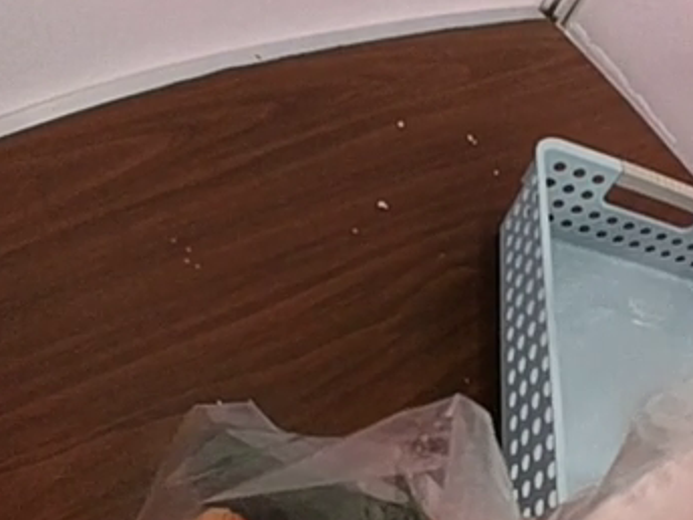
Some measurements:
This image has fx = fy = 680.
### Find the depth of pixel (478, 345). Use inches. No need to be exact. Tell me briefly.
About 16 in from the camera.

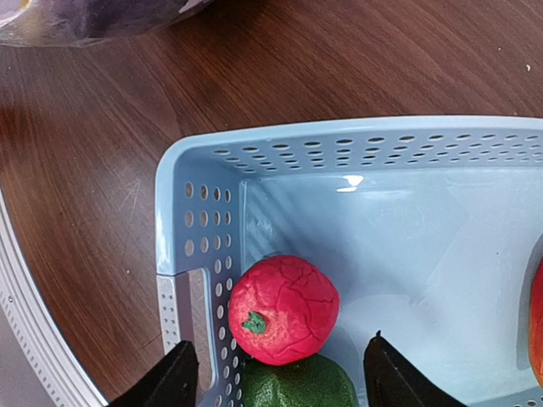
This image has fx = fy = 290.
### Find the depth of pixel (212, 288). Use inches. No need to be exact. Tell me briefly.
About 6 in from the camera.

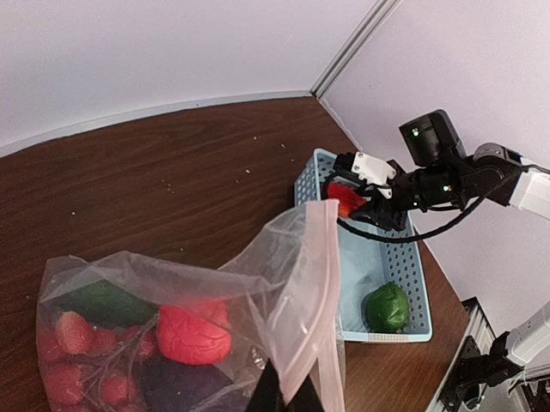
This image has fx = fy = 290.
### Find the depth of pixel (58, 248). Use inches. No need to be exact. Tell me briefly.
About 11 in from the camera.

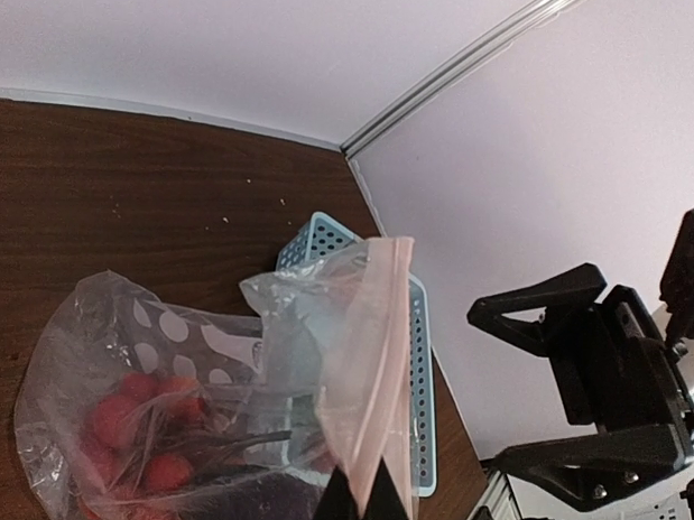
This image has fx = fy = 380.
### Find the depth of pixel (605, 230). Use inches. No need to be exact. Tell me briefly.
About 20 in from the camera.

